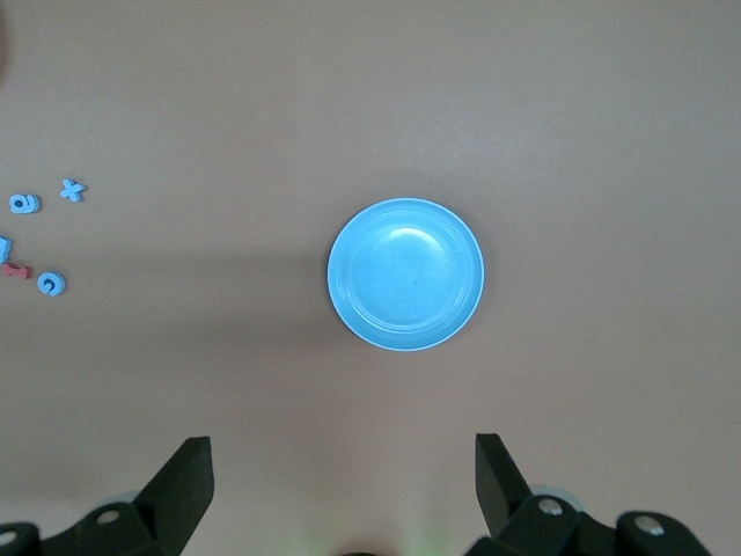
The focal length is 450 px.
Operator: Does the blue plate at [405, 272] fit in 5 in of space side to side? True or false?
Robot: false
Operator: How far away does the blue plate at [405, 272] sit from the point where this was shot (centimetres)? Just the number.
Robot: 58.7
